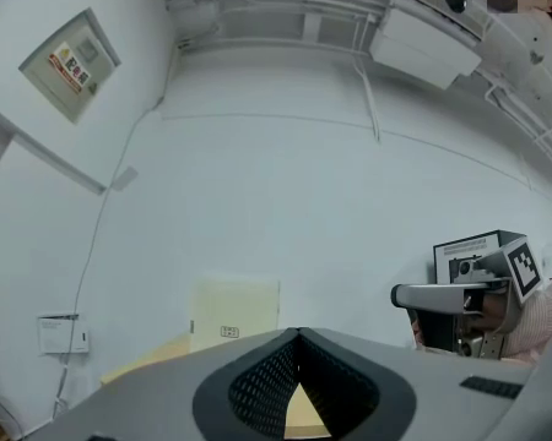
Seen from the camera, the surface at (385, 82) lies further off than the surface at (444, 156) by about 28.0 cm.
